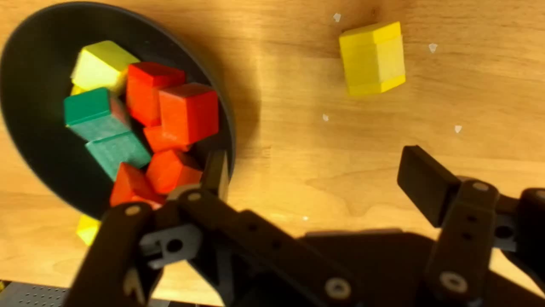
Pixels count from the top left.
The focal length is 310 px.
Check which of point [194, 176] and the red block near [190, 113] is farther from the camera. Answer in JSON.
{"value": "point [194, 176]"}
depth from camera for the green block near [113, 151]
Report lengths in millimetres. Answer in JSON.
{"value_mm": 251}
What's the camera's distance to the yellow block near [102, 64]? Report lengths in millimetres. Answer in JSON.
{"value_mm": 229}
